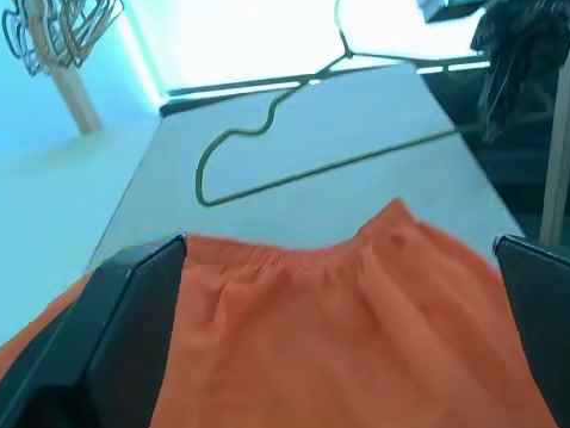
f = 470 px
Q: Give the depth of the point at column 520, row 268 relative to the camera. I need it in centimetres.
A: It's roughly 9.6 centimetres from the lens.
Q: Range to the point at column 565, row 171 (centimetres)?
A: It's 74.2 centimetres away.
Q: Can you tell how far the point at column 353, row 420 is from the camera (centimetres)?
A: Estimated at 26.7 centimetres.
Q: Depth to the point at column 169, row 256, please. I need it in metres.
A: That's 0.094 metres.
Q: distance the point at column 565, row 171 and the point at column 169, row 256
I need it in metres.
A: Approximately 0.807 metres.
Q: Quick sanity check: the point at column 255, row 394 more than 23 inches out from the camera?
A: nope
